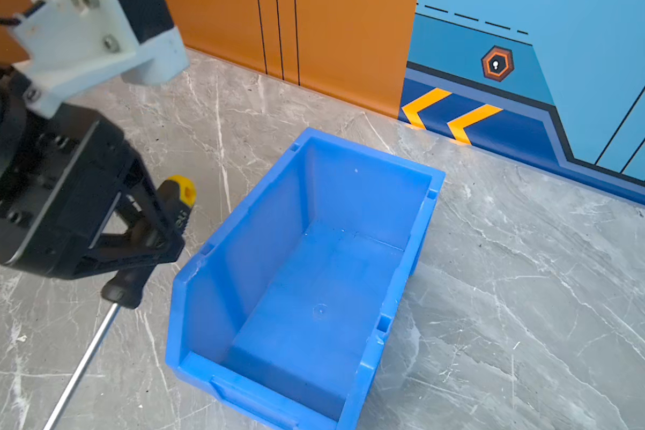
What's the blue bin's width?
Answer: approx. 5.9 inches
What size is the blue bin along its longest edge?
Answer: approx. 9.7 inches
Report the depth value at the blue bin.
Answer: approx. 15.0 inches
